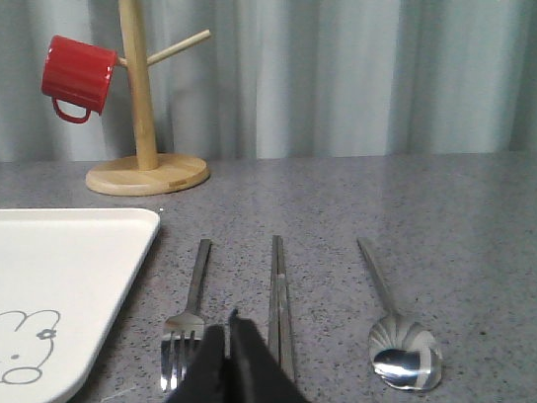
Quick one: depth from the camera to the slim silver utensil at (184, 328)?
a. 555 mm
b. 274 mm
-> b
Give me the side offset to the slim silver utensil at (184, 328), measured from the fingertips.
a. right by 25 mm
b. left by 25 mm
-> b
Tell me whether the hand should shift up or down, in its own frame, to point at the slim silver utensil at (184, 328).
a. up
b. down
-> b
